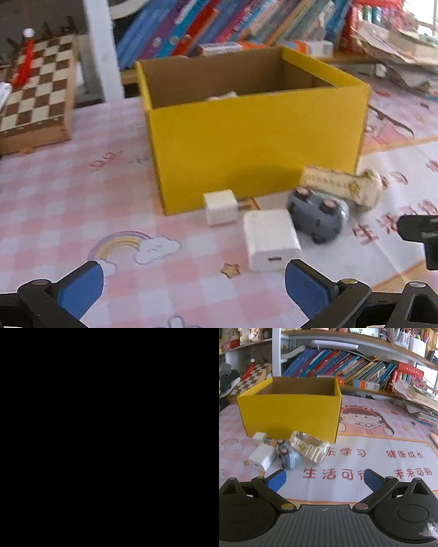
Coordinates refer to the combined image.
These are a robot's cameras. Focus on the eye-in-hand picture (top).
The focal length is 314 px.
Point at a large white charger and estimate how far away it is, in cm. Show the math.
Location: (272, 240)
Edge pixels: (245, 244), (297, 235)
Span in pixels = √((297 − 245)² + (244 − 235)²) = 53 px
Actual span ≈ 4.5 cm
Depth = focal length × actual span / span in pixels = 314 × 4.5 / 53 = 26.7 cm
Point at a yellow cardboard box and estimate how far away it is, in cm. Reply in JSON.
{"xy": [253, 134], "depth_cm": 29.0}
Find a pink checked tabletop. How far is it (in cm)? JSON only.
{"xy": [48, 218], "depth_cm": 33.7}
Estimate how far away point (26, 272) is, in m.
0.272
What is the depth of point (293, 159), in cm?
31.8
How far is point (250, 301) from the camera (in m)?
0.236
